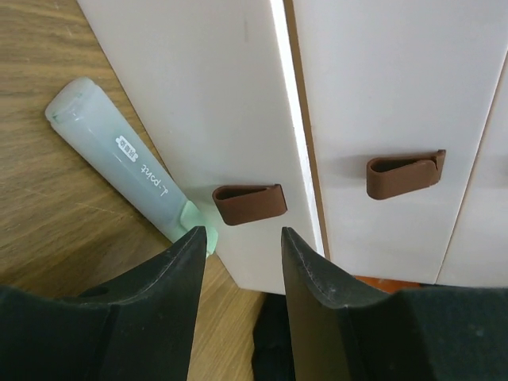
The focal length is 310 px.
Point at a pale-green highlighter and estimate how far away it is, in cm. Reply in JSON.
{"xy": [119, 159], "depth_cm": 12.3}
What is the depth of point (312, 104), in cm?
14.8
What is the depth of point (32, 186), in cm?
10.4
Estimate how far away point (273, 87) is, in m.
0.12
